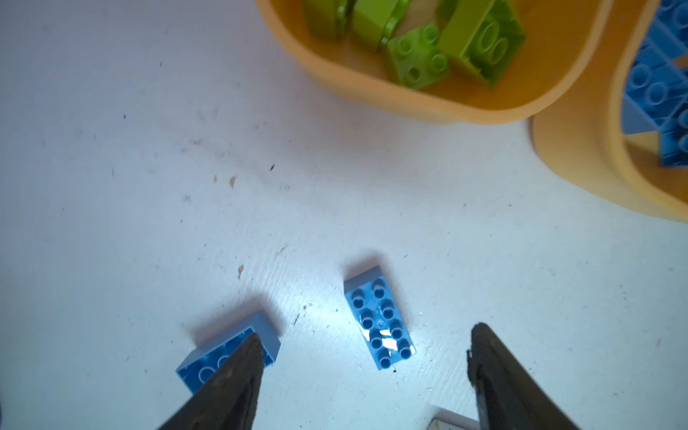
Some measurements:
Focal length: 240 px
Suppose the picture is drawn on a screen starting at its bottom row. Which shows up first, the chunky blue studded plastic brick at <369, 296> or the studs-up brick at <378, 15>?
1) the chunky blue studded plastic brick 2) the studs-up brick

1

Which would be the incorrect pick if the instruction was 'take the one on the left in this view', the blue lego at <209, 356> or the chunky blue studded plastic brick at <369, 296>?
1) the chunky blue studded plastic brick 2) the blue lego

1

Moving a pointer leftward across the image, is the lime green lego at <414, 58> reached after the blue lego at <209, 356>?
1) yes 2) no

2

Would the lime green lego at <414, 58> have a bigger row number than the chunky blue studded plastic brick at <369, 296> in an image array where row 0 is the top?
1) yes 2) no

2

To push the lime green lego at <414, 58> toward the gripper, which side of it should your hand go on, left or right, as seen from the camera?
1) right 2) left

1

